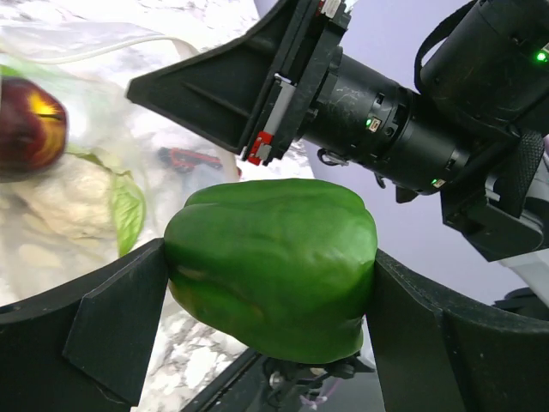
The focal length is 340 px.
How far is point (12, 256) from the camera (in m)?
0.32
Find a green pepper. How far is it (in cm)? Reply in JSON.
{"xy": [271, 257], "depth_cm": 11.6}
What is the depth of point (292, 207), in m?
0.13
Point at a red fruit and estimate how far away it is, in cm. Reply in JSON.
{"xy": [37, 148], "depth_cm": 24.8}
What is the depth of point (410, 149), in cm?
20.0
